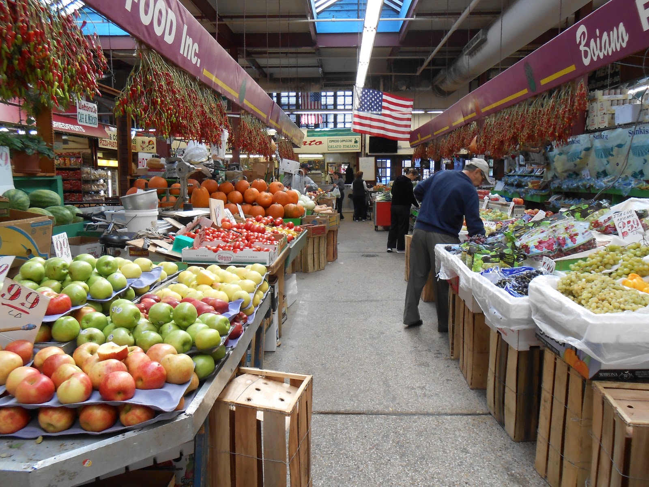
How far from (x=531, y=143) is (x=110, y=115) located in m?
11.6

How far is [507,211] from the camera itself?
23.4 feet

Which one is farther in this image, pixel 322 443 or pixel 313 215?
pixel 313 215

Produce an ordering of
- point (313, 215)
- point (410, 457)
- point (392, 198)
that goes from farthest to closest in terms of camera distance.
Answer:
point (392, 198)
point (313, 215)
point (410, 457)

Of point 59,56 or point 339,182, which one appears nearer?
point 59,56

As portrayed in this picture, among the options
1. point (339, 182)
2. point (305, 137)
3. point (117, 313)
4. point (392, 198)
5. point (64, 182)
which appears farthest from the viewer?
point (305, 137)

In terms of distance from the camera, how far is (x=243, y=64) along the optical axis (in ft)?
52.6

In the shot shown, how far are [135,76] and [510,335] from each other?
3.67 metres

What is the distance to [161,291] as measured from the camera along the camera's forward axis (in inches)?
101

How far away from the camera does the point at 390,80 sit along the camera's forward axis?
63.3 feet

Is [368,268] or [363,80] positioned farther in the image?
[363,80]

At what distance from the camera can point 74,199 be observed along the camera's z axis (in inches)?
536

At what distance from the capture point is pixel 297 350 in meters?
4.32

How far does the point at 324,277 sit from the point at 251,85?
3.61 meters

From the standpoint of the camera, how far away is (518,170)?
10.1 m

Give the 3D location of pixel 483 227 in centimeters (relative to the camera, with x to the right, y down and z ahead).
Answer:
(164, -17, 463)

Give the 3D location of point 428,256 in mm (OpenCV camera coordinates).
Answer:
(1110, 136, 4801)

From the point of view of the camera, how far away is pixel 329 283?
704cm

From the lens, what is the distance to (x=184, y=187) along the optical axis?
599 centimetres

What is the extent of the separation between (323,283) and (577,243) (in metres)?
4.28

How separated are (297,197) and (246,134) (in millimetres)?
1923

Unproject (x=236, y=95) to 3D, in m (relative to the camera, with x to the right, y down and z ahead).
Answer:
(-1.35, -2.26, 6.89)

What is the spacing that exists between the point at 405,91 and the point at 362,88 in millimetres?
8631
